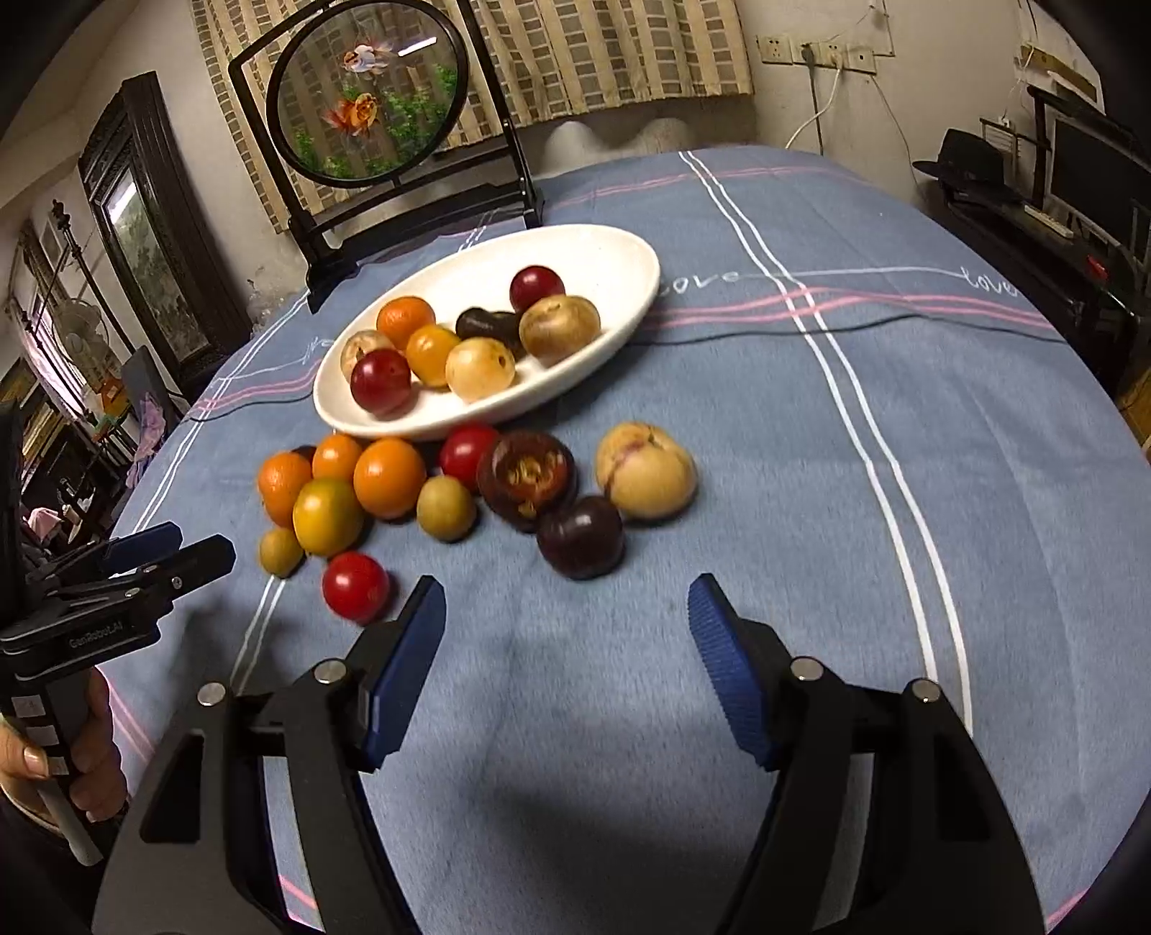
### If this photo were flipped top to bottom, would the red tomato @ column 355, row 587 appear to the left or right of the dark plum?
left

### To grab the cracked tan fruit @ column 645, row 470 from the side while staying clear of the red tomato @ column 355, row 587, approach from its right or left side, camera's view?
right

